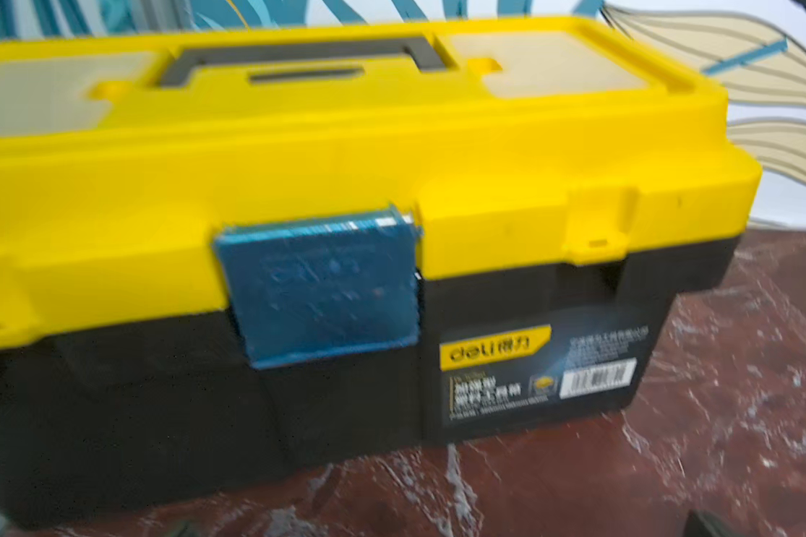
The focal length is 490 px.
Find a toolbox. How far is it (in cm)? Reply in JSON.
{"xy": [172, 267], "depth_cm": 15.5}
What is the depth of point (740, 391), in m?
0.307
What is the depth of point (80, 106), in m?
0.182
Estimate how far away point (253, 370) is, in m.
0.200
